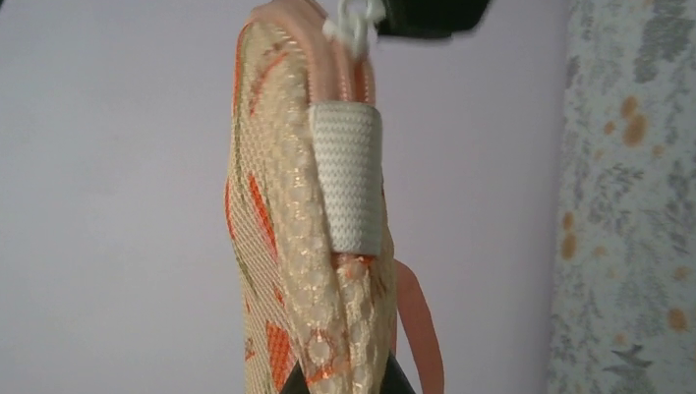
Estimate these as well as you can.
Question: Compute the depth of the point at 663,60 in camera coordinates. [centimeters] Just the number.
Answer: 50.6

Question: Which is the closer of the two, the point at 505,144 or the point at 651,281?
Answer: point at 651,281

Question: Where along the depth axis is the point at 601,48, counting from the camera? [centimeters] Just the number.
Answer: 64.1

